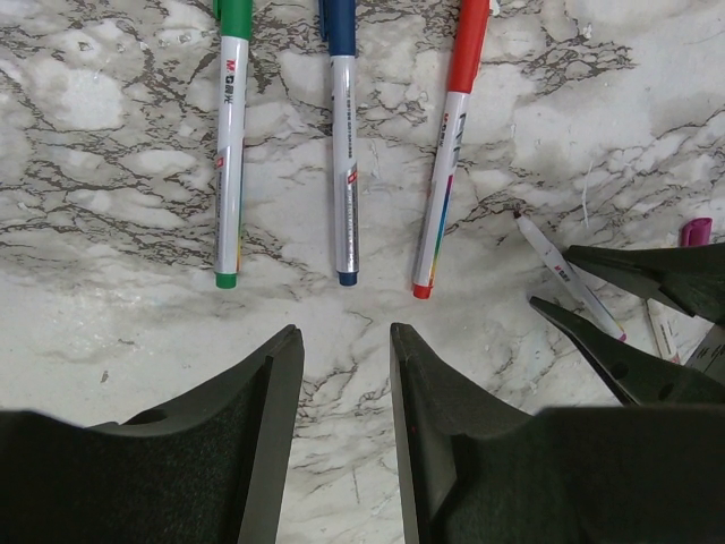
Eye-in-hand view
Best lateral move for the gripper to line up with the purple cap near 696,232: right.
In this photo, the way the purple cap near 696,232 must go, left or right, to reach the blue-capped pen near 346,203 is left.
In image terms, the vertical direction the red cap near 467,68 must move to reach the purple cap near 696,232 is down.
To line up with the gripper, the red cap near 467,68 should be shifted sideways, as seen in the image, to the left.
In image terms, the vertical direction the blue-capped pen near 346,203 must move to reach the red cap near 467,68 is up.
